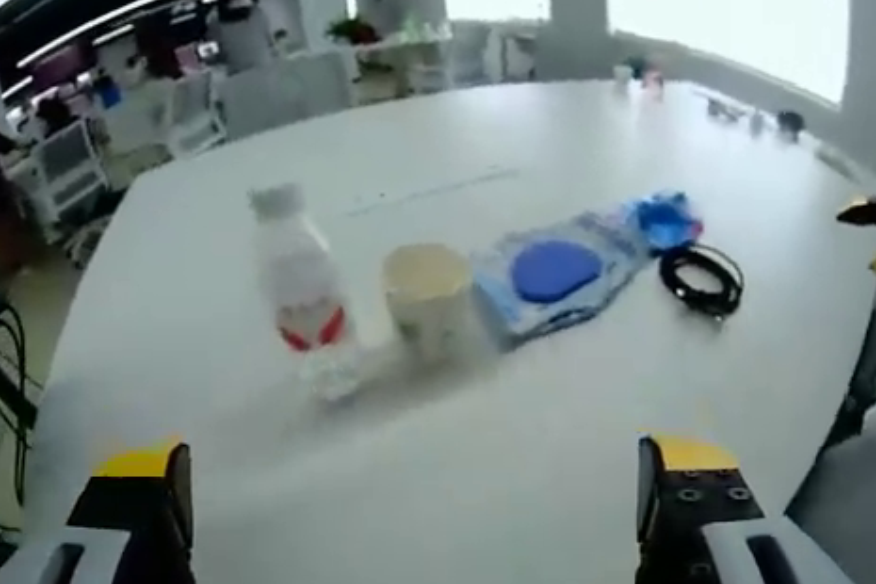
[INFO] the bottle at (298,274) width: 4.6 centimeters
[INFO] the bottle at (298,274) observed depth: 23.5 centimeters
